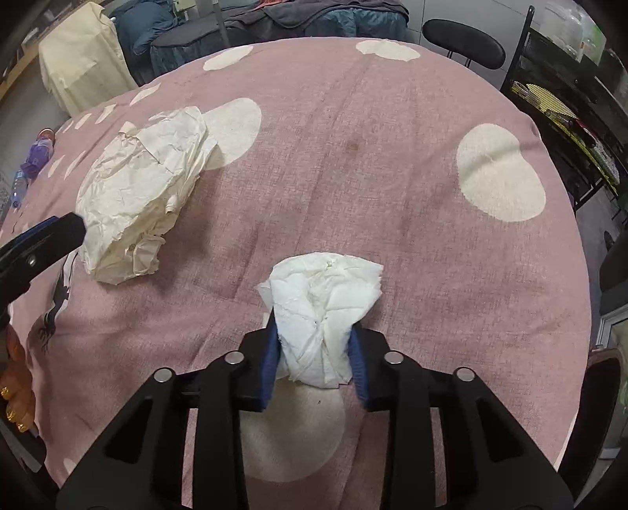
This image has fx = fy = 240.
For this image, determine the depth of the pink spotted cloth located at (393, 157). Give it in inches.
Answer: 4.8 inches
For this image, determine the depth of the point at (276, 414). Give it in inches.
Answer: 4.0 inches
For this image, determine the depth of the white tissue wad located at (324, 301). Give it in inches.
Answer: 4.2 inches
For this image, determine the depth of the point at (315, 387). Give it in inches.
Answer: 4.3 inches
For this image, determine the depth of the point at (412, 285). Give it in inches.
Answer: 4.3 inches
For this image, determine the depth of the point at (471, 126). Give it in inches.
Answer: 4.4 inches
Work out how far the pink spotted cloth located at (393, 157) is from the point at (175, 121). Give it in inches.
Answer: 6.0 inches
